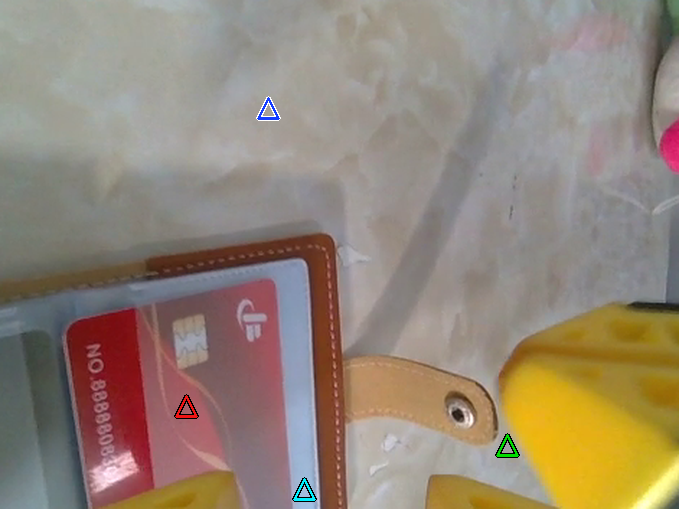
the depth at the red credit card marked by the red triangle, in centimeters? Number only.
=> 12.1
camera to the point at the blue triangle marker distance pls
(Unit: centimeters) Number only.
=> 14.9
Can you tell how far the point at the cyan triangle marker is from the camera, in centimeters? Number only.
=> 15.0
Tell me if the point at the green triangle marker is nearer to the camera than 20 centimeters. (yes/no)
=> No
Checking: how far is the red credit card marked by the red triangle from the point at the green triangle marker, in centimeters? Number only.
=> 20.4
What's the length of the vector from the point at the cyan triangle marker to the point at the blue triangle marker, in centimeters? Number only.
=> 10.2
